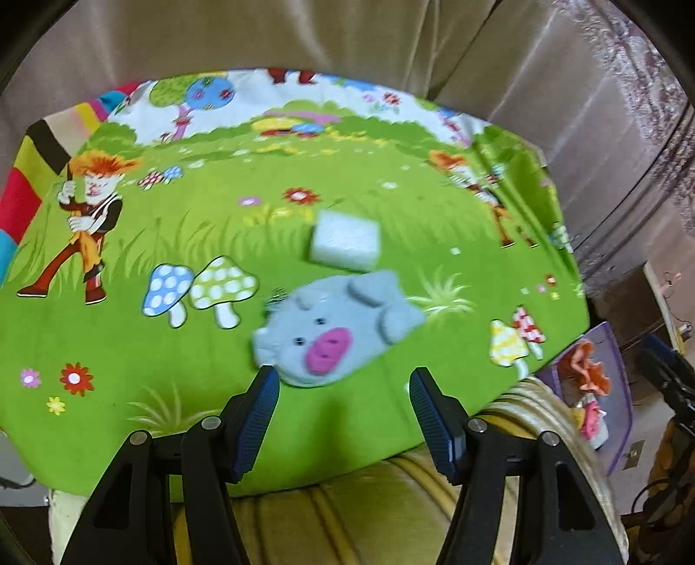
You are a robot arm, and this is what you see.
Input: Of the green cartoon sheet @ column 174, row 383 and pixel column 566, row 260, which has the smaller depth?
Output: green cartoon sheet @ column 174, row 383
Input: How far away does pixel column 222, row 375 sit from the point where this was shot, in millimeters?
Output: 170
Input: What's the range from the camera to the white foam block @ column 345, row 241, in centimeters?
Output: 22.3
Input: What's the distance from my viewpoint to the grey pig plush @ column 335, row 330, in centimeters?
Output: 17.6
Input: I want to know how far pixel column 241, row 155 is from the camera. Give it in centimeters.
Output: 30.3
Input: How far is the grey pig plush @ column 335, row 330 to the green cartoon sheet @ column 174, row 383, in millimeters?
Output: 123
